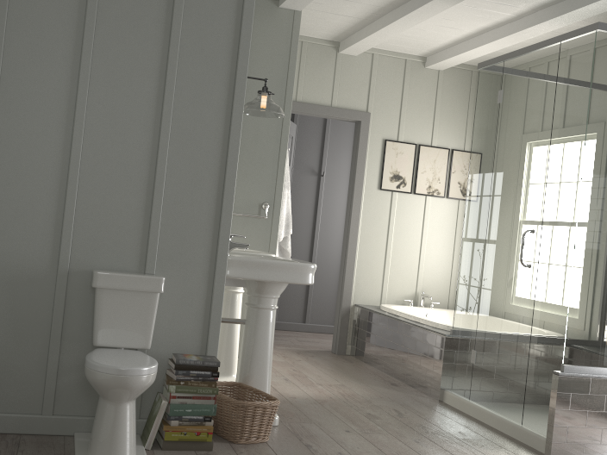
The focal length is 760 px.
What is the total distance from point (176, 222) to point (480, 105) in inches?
102

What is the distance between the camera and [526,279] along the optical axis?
4.60 m

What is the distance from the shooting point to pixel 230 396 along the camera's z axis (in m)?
4.09

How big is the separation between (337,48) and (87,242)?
3.93 m

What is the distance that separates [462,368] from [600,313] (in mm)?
1165

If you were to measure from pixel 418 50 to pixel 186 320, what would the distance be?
4.10 meters

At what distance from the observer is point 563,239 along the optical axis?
431 centimetres

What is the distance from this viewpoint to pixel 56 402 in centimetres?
349

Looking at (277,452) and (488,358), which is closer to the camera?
(277,452)

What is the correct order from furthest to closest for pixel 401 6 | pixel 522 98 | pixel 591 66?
pixel 401 6 → pixel 522 98 → pixel 591 66

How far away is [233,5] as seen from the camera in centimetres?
369

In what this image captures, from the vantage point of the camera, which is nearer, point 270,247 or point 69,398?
point 69,398

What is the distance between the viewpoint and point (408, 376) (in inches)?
228

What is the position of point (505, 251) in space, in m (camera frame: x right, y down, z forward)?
(1.25, 0.15, 4.83)

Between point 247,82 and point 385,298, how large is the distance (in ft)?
8.32

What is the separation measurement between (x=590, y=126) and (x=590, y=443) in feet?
5.62

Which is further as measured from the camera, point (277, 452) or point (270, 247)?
point (270, 247)

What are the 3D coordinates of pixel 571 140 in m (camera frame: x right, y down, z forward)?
(1.49, -0.49, 4.33)

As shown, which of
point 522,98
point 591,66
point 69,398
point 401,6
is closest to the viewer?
point 69,398

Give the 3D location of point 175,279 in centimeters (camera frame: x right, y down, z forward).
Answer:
(-62, 25, 364)

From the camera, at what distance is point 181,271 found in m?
3.65

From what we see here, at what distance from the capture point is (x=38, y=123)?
3429 millimetres

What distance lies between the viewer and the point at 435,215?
7.15 meters
